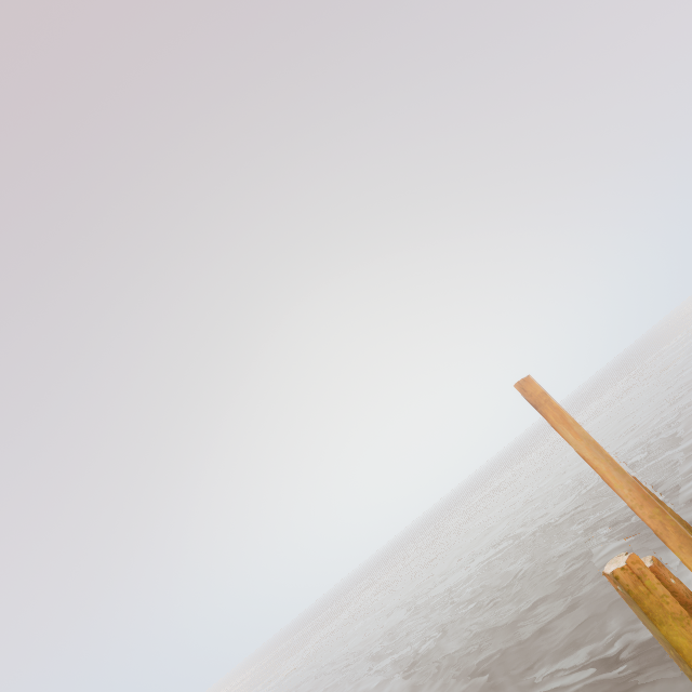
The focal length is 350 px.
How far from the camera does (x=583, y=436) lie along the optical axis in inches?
203

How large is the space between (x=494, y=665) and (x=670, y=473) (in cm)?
1226

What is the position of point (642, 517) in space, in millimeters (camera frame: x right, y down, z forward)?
(4014, 2318, 4680)

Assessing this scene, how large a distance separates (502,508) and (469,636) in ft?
103

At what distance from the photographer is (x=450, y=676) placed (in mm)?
14578

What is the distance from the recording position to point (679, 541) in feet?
14.6

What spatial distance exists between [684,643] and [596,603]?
34.9ft

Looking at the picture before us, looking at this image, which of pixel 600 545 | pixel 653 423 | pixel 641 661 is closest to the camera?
pixel 641 661

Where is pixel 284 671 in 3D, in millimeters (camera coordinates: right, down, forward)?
(-10048, 53616, 56906)

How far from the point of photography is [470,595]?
72.9 ft

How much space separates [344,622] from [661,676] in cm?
6472

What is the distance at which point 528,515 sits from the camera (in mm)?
30484

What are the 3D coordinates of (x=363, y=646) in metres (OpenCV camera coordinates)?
(1.63, 27.41, 31.61)

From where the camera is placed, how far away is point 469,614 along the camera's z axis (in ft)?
63.3

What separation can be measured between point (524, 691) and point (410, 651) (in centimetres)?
1356

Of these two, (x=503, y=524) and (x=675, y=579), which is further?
(x=503, y=524)

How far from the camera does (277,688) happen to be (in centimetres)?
4706

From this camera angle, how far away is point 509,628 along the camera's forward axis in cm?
1451

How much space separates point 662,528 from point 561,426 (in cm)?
163

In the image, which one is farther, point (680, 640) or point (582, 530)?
point (582, 530)

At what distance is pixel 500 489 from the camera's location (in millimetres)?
67125

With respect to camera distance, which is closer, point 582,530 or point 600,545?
point 600,545

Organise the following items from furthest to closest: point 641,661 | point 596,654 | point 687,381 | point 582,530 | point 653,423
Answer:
point 687,381
point 653,423
point 582,530
point 596,654
point 641,661
